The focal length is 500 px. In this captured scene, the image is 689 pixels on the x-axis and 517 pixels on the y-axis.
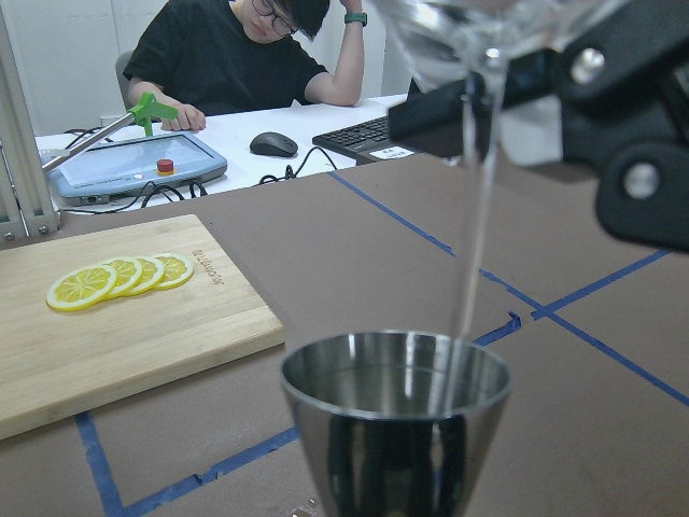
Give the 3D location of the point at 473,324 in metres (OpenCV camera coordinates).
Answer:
(0.118, 0.059, 0.463)

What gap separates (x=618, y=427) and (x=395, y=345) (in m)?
0.312

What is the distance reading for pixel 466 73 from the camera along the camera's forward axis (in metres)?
0.094

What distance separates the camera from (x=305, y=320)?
0.455 m

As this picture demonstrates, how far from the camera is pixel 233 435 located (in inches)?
13.46

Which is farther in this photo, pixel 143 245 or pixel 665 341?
pixel 143 245

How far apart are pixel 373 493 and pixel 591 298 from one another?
0.476 meters

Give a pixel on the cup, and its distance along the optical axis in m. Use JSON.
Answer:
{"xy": [486, 26], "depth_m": 0.085}

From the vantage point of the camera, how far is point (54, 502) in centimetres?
29.4

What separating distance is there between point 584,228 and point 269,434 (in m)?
0.498

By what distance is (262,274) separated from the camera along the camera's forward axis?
0.514 meters

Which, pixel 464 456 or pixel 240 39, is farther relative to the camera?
pixel 240 39

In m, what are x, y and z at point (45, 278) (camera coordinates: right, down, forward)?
(-0.273, 0.016, 0.455)

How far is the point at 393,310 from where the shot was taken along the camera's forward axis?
0.474 meters

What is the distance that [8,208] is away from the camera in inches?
20.11

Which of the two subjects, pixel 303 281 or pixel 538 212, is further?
pixel 538 212

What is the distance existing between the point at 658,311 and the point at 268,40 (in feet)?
4.135

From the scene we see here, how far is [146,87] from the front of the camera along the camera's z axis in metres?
1.348

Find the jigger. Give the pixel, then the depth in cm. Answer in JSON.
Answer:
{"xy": [395, 421], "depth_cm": 9.5}
